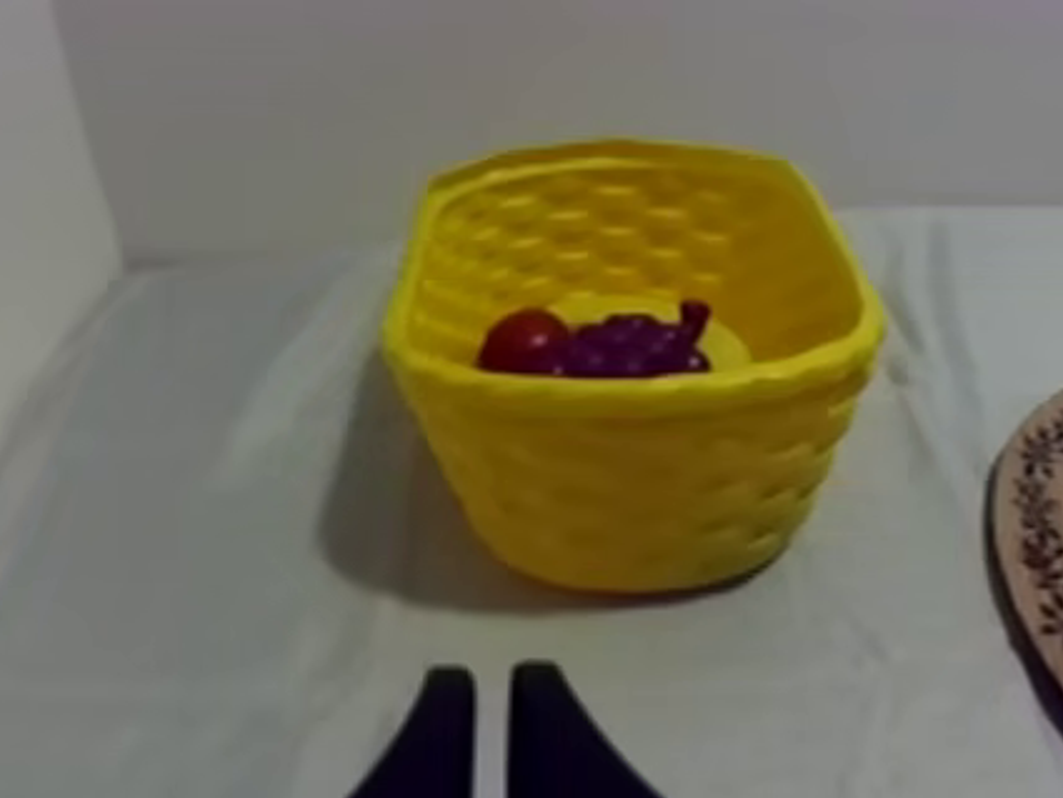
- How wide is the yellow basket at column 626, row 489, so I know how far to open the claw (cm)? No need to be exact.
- 18 centimeters.
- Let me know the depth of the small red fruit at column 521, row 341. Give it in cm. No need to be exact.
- 47 centimeters.
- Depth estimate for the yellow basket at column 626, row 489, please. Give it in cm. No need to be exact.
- 34 centimeters.
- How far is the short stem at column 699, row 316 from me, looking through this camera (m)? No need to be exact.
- 0.47 meters.
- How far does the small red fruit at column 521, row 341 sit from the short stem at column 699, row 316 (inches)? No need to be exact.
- 4 inches.
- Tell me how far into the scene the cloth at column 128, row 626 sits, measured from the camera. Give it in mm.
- 419 millimeters.
